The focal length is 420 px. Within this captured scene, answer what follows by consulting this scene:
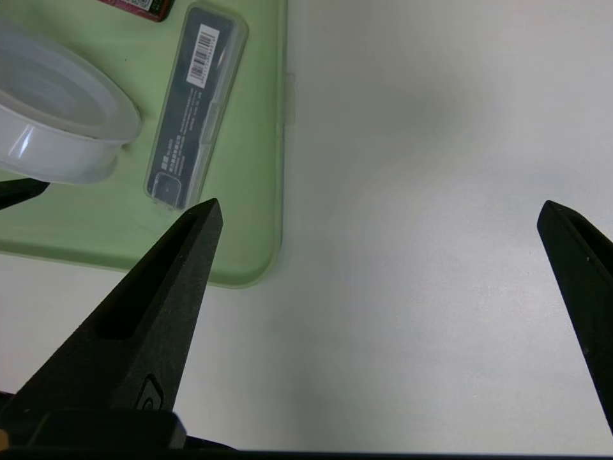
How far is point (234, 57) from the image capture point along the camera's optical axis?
25.5 cm

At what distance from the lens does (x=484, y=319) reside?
25.2 centimetres

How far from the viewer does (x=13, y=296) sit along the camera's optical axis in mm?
369

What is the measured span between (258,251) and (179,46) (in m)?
0.14

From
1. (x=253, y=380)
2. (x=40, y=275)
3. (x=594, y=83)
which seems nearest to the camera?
(x=594, y=83)

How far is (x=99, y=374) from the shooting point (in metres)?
0.07

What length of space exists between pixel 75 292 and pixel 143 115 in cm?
15.9

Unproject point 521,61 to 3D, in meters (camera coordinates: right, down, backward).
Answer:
(0.118, -0.093, -0.218)

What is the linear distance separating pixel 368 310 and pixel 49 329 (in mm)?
274

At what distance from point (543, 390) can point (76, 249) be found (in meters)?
0.35

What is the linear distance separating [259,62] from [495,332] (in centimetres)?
22.5

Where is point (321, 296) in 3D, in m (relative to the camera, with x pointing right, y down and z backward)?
(0.011, 0.045, -0.283)

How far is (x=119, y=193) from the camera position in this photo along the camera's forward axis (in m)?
0.31

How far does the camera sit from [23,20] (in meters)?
0.30

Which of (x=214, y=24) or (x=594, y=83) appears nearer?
(x=594, y=83)

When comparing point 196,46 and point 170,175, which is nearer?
point 196,46

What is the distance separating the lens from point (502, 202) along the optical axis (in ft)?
0.77

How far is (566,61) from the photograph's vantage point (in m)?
0.21

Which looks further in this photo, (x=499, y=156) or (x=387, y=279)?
(x=387, y=279)

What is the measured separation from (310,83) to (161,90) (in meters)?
0.10

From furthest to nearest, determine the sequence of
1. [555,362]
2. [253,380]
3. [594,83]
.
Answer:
[253,380], [555,362], [594,83]

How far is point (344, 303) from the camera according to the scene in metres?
0.28

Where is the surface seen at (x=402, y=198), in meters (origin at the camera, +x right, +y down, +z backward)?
(0.060, -0.020, -0.252)
